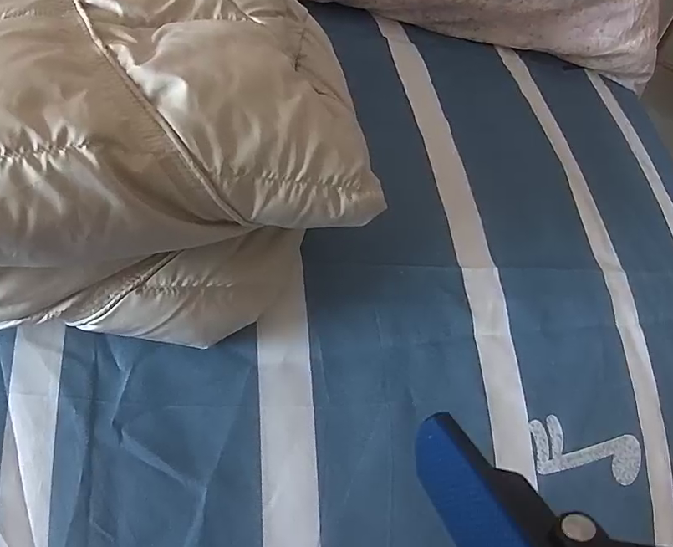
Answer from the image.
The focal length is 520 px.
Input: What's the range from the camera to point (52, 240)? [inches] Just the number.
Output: 6.4
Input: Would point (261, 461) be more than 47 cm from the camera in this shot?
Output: No
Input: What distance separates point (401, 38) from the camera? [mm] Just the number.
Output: 436
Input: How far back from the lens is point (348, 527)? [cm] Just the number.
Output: 22.6
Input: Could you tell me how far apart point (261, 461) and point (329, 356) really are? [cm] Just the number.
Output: 6.5
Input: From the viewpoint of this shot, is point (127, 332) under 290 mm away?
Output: Yes
